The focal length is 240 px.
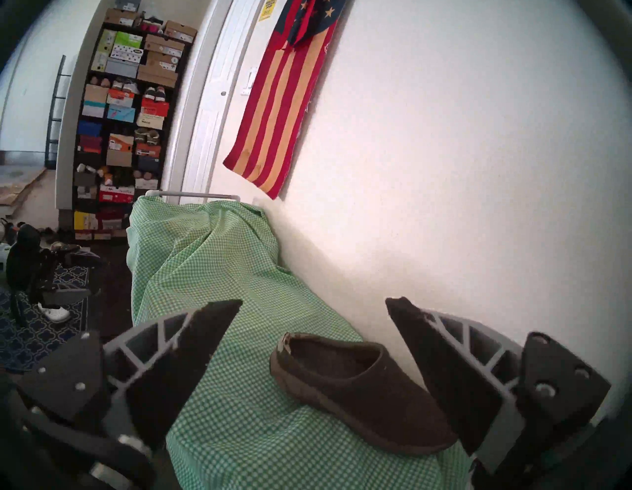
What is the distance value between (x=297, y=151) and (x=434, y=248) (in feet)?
1.416

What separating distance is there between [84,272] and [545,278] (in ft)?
7.831

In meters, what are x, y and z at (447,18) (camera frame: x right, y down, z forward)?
(0.245, -0.402, 0.343)

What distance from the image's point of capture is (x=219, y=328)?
0.098m

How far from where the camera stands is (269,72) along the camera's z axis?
2.424 feet

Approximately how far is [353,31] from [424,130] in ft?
1.118

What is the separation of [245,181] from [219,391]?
27.87 inches

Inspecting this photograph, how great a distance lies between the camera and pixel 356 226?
0.492 m

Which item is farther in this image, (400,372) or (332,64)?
(332,64)

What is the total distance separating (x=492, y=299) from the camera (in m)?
0.314

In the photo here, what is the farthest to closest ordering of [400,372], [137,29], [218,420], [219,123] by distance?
[137,29] > [219,123] > [400,372] > [218,420]

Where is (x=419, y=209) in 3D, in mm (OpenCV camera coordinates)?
(181, -52, 399)

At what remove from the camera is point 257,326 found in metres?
0.397

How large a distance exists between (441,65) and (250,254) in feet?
1.785

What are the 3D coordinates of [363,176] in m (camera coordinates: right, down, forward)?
(0.103, -0.128, 0.483)

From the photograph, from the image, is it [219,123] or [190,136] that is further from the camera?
[190,136]

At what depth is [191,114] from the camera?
1.608m

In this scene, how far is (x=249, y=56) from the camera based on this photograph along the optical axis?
0.880 m

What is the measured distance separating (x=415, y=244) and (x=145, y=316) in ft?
1.530

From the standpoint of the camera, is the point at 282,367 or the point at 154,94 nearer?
the point at 282,367

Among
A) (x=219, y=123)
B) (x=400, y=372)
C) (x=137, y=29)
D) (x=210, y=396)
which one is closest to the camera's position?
(x=210, y=396)

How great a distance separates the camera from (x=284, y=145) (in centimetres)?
67.3

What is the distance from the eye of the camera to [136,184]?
1894 mm
